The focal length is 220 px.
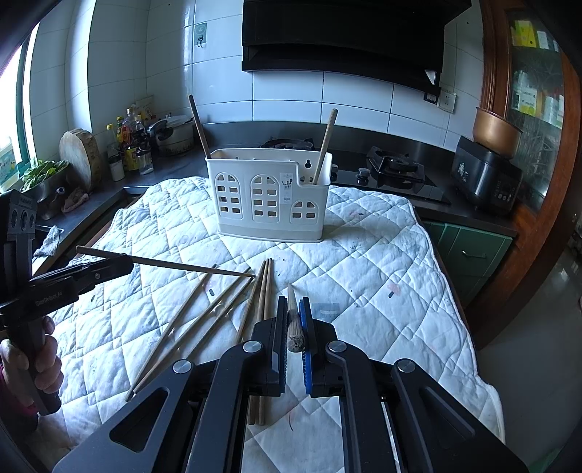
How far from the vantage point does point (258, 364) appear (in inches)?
2.77

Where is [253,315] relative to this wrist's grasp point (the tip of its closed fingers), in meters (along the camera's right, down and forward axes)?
(-0.046, 0.047, 0.139)

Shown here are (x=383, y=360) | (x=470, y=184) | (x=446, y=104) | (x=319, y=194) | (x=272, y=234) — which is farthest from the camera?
(x=446, y=104)

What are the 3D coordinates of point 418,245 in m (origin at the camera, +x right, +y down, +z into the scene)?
(0.249, -0.004, 0.382)

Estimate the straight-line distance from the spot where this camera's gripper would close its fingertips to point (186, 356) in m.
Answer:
0.169

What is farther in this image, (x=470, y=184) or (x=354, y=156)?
(x=354, y=156)

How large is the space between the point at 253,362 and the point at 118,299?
32.3cm

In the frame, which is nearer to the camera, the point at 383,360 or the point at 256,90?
the point at 383,360

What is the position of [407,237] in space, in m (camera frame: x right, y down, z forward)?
(0.231, -0.020, 0.398)

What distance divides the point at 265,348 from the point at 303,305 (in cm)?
4.0

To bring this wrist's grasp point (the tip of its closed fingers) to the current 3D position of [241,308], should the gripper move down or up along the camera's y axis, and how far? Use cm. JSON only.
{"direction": "down", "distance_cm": 4.1}

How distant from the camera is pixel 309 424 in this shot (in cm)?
16.7

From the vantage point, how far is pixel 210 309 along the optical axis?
0.269m

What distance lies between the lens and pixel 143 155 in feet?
2.319

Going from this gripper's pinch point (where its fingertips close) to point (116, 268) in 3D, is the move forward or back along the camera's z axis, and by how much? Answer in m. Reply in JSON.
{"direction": "forward", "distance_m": 0.029}

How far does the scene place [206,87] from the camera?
0.857m

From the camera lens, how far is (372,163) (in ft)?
2.667

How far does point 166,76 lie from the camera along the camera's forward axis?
0.801 metres

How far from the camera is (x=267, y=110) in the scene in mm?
928

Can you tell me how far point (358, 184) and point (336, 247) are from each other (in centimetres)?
36.5

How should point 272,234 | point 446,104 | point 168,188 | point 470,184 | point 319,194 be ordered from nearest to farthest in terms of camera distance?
1. point 319,194
2. point 272,234
3. point 168,188
4. point 470,184
5. point 446,104

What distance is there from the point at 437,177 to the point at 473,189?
0.743 ft

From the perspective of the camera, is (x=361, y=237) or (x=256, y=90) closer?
(x=361, y=237)

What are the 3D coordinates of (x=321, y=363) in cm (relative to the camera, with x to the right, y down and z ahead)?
(1.1, 4.1, 7.3)

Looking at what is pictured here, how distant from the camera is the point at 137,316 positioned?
0.813ft

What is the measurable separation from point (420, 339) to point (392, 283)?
0.102 metres

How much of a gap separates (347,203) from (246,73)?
2.803ft
